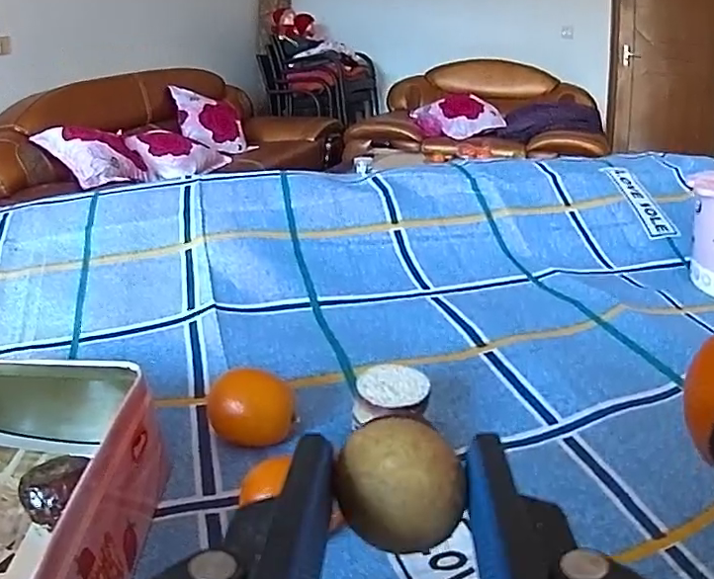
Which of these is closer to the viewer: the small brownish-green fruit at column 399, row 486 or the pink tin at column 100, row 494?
small brownish-green fruit

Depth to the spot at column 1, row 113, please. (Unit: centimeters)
235

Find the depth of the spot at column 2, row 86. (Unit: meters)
2.33

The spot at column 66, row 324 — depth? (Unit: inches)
14

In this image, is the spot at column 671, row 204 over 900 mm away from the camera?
no

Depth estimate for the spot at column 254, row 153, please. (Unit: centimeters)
301

